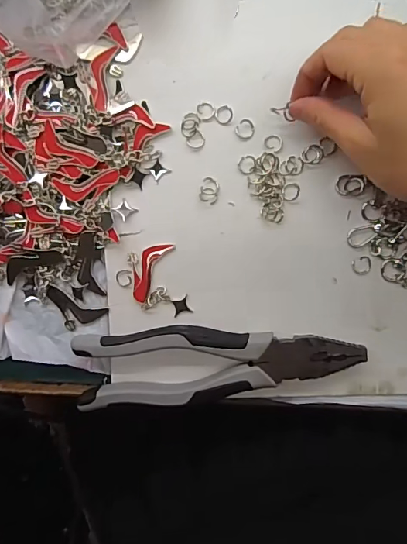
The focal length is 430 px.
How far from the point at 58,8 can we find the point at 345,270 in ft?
0.874

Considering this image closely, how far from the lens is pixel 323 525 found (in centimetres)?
29.5

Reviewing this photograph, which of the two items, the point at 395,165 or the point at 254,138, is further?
the point at 254,138

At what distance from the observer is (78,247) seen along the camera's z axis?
31.1 centimetres

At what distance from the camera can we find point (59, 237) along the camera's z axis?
0.308 m

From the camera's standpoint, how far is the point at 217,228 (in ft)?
1.005

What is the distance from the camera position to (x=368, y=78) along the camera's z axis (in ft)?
0.737

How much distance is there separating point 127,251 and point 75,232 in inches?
1.54

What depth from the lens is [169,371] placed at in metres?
0.314

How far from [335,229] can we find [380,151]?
76 millimetres

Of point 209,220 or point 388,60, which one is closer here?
point 388,60

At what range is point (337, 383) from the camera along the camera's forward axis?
0.305 meters

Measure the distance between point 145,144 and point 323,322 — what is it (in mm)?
176

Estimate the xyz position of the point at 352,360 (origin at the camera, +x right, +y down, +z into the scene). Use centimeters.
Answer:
(9.9, 5.9, 28.9)

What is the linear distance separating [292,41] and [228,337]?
0.205m

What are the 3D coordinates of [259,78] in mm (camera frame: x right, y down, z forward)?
(39, -133, 299)

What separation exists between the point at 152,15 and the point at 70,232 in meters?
0.163

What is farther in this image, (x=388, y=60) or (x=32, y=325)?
(x=32, y=325)

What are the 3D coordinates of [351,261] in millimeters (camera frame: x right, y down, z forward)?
(102, -7, 300)

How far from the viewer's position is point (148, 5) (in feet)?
0.999

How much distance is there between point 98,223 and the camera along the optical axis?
30.6 cm
